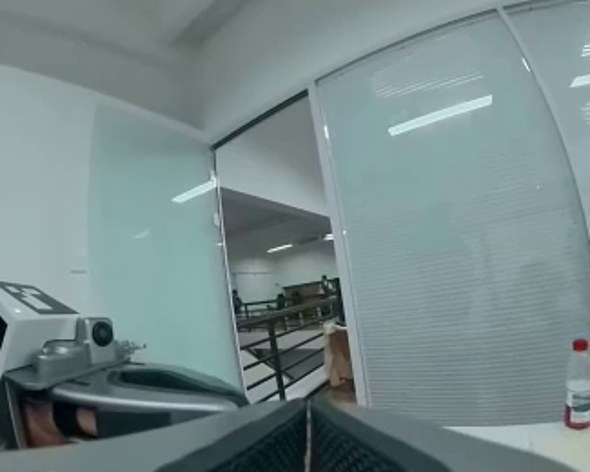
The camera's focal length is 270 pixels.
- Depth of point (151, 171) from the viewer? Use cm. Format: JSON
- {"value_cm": 162.3}
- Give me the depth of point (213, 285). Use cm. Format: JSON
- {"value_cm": 180.8}
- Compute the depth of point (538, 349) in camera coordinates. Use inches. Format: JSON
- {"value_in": 32.8}
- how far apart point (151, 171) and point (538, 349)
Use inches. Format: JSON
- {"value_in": 88.0}
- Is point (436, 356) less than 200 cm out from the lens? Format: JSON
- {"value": true}
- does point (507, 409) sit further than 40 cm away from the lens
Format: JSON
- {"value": true}
